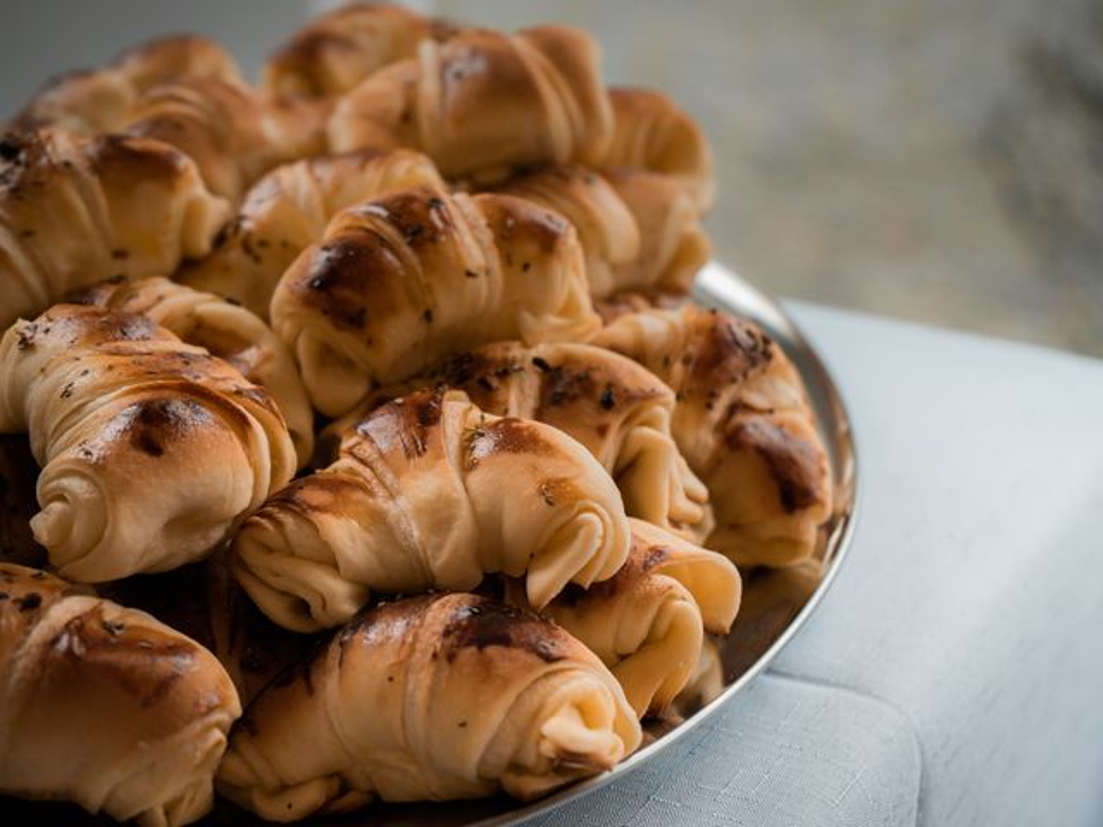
How wide is the baked pastry roll at pixel (428, 712), for grasping purposes (centimeters)? A rough figure will do. Write numbers in words.
Four centimetres

Estimate the actual length of the baked pastry roll at pixel (428, 712). (Unit: centimeters) A rough figure will do. Write numbers in words.
Eight centimetres

